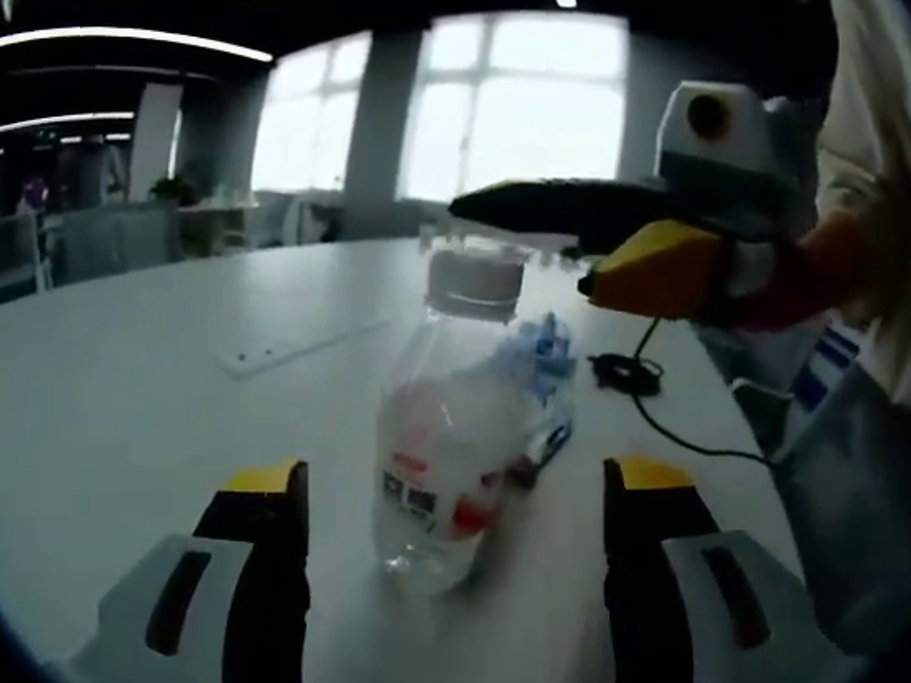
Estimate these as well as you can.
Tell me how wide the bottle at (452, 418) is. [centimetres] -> Around 5.4 centimetres
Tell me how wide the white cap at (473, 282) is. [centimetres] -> Around 2.1 centimetres
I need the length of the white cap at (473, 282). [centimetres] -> Around 3.0 centimetres
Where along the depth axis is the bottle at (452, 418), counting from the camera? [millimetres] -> Around 117 millimetres
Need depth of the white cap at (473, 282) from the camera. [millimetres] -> Around 108 millimetres
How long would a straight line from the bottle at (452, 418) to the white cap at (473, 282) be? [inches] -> Around 1.8 inches
